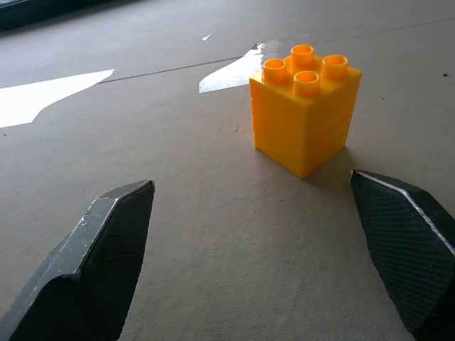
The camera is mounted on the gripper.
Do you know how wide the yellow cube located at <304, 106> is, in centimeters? It's about 5 centimeters across.
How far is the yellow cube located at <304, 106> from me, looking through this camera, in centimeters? About 10 centimeters from the camera.
